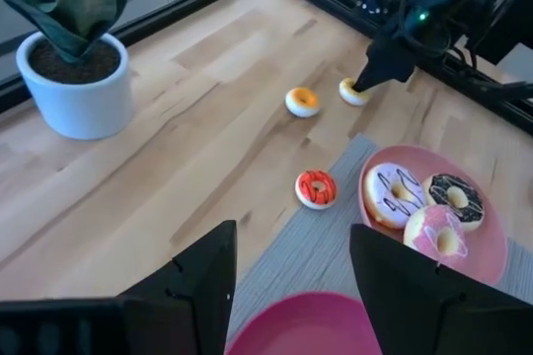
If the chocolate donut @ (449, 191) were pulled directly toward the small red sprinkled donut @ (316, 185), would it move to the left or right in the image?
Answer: left
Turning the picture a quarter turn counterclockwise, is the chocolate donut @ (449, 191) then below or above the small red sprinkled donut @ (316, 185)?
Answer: above
